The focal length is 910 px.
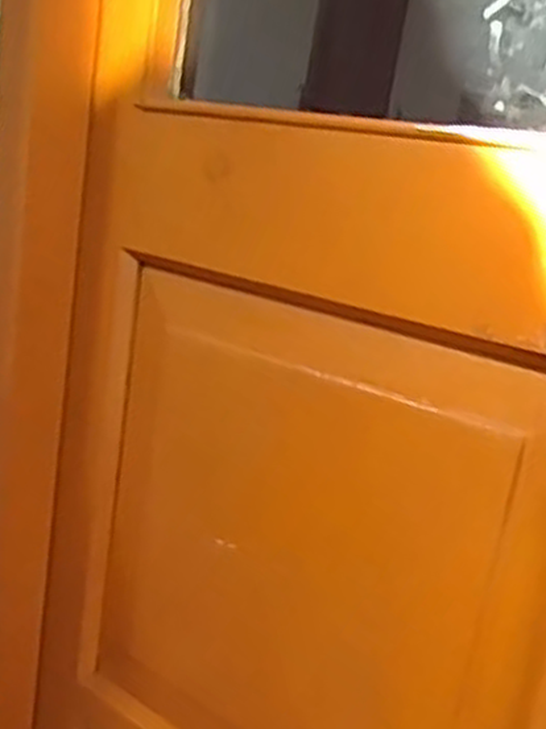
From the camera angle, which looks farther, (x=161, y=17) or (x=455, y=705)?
(x=161, y=17)

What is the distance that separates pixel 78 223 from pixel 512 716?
48.9 cm

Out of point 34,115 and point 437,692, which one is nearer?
point 437,692

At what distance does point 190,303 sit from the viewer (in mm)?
699

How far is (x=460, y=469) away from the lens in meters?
0.56

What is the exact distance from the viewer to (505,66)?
1.766 ft

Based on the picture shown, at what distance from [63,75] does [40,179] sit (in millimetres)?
80

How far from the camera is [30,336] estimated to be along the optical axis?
2.482ft

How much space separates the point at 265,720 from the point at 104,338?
1.089 feet

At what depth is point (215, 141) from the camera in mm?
666

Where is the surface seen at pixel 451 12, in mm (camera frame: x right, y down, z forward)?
(104, -205, 561)

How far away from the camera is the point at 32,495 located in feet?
2.59

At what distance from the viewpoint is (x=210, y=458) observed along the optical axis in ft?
2.35

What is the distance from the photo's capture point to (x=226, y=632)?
2.298 feet

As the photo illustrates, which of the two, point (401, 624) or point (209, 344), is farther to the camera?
point (209, 344)

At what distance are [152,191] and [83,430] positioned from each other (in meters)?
0.21

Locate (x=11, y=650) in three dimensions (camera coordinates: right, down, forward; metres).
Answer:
(-0.244, 0.267, 0.817)

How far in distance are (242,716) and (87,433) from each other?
0.890 ft

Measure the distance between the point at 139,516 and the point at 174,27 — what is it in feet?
1.27

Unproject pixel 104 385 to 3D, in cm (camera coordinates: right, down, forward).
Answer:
(-14.2, 1.9, 75.9)

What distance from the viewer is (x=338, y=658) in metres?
0.63
